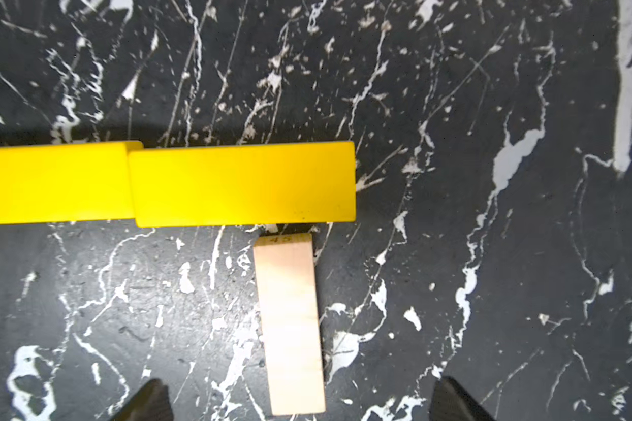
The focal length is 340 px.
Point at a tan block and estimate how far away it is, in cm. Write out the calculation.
Pixel: (281, 254)
Opposite edges: (281, 235), (297, 413)
Apparent span = √((297 - 281)² + (413 - 235)²) = 179 px
True span ≈ 7.7 cm
Depth = focal length · true span / apparent span = 340 · 7.7 / 179 = 14.6 cm
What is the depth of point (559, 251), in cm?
15.3
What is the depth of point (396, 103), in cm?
14.5
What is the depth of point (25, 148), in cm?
13.7
